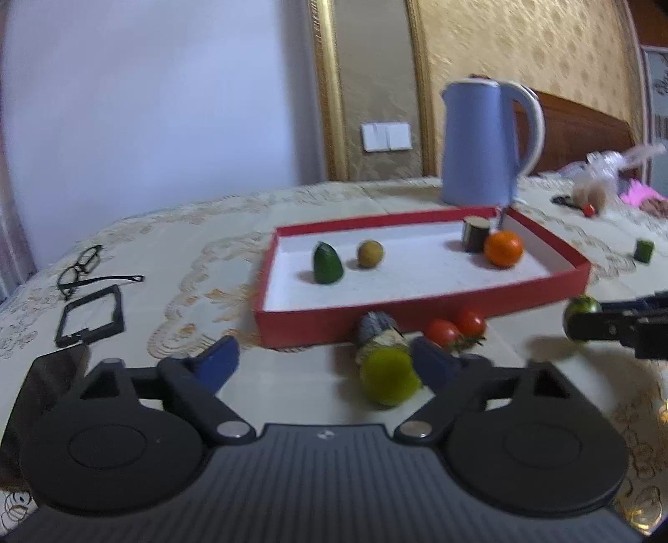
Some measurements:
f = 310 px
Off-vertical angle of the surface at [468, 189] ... 3 degrees
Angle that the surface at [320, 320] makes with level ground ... 88 degrees
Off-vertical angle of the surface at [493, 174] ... 5 degrees
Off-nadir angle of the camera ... 63 degrees
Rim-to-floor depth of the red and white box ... 3 cm
